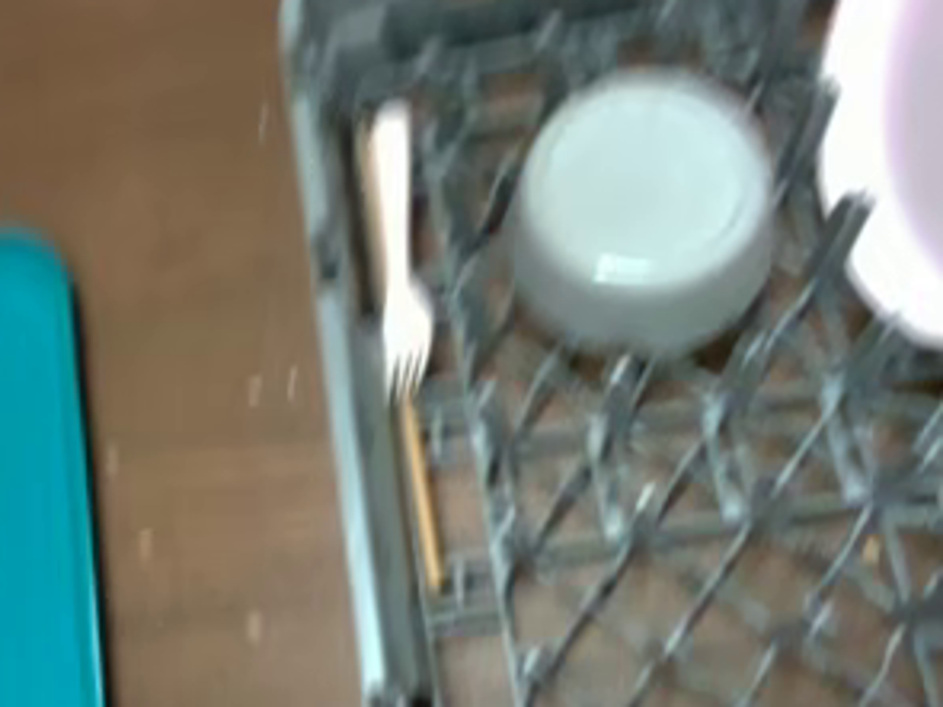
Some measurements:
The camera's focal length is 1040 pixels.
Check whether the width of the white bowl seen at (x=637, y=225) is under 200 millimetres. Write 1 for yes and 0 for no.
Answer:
1
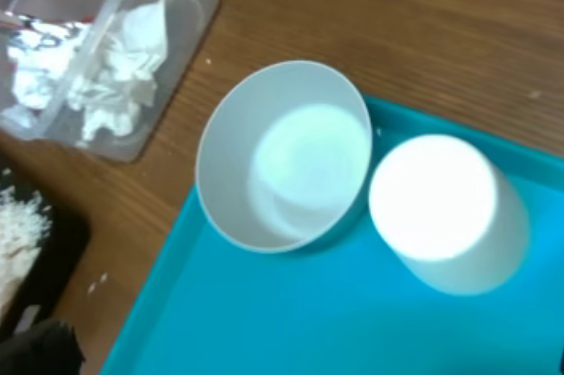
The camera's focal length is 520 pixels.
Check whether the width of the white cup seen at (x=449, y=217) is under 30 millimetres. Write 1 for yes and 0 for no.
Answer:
0
